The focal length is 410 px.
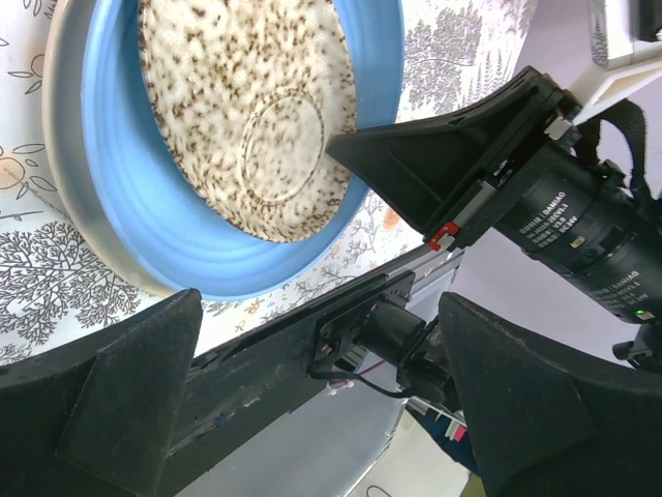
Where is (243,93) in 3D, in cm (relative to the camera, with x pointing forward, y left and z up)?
(19.9, 3.9, 7.8)

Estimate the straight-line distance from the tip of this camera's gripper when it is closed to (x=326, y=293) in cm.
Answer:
23.7

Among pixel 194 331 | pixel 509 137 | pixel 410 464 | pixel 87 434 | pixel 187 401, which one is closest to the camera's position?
pixel 87 434

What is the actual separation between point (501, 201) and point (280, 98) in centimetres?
12.7

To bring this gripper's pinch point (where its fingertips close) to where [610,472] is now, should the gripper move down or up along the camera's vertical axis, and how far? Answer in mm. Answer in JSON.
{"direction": "down", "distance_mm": 17}

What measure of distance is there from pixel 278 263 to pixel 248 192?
2.15 inches

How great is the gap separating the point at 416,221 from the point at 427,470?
2547mm

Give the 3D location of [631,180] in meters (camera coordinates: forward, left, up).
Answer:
(0.207, -0.160, 0.037)

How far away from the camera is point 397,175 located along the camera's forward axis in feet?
0.805

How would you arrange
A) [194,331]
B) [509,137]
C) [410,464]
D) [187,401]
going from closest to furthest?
[194,331], [509,137], [187,401], [410,464]

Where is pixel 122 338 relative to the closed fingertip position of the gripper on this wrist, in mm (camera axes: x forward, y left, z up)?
(-52, 47, -3)

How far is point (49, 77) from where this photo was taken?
14.1 centimetres

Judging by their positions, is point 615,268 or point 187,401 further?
point 187,401

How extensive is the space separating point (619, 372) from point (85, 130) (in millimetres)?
166

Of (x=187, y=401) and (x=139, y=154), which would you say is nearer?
(x=139, y=154)

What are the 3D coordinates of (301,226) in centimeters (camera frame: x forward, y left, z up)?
(25.4, 1.3, 1.6)

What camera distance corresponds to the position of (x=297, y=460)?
1.698 ft

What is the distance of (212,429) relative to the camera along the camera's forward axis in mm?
332

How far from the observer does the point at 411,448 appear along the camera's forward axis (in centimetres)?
242.6

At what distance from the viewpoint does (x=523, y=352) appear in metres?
0.089

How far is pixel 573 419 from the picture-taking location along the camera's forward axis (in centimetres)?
7.0

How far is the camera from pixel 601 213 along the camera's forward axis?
0.206 meters

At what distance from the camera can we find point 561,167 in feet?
0.667

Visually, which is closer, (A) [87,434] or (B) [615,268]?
(A) [87,434]

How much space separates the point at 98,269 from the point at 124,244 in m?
0.046

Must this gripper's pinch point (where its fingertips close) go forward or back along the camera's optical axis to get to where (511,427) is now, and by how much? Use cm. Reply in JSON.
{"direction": "back", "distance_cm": 5.6}

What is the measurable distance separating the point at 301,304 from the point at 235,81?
21.0 cm
